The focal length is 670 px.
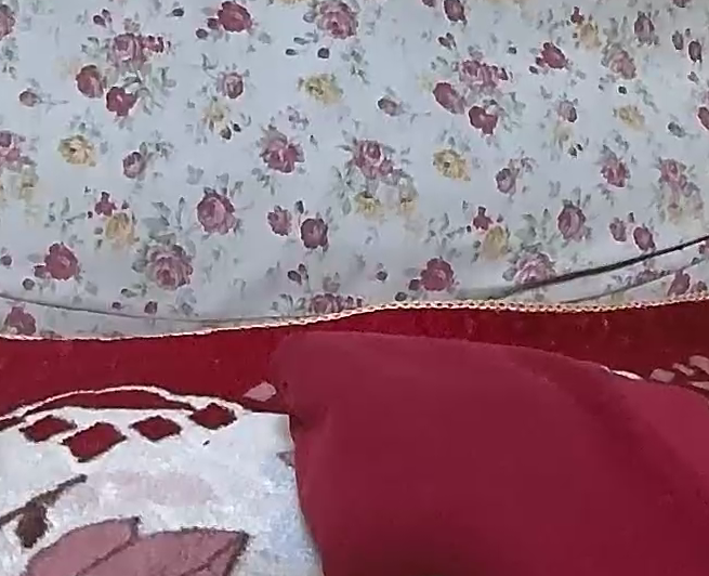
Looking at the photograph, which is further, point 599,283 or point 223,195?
point 599,283

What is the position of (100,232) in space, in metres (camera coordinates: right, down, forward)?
(-0.167, -0.041, 0.422)

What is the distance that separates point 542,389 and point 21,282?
0.351m

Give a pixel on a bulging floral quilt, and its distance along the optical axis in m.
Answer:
(240, 54), 0.446 m

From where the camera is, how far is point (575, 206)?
1.591 feet

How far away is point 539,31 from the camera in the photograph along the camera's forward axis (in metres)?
0.513

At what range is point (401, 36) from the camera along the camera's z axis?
47.6 cm

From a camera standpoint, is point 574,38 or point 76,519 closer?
point 76,519

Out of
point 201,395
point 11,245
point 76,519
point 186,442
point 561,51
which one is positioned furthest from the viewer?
point 561,51

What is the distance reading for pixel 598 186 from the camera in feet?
1.608

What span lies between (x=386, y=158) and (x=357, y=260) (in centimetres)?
7.5

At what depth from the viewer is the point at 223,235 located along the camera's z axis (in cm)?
44.0

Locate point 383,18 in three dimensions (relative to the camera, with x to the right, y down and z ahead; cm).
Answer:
(2.7, -20.3, 47.3)

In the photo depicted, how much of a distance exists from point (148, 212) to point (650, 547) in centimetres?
36.2

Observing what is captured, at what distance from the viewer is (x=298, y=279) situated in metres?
0.453

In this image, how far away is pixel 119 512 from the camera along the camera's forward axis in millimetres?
254

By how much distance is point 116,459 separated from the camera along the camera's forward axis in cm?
28.8

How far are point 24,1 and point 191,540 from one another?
16.28 inches
